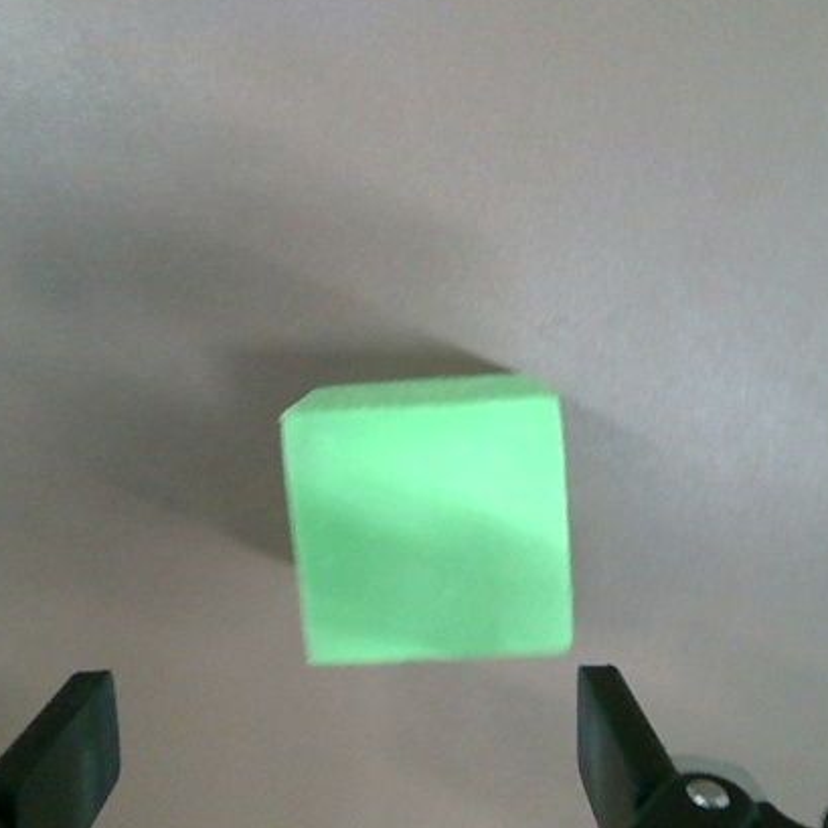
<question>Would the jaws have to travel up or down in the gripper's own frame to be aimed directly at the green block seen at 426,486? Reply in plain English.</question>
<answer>For pointing at the green block seen at 426,486, the required vertical shift in the tool frame is up.</answer>
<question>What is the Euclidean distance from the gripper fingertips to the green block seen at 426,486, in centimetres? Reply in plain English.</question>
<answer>The gap from the gripper tips to the green block seen at 426,486 is around 4.3 cm.</answer>
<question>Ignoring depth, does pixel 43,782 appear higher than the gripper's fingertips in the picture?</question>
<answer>No.</answer>
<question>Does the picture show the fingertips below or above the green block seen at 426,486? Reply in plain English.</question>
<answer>In the picture, the fingertips are below the green block seen at 426,486.</answer>
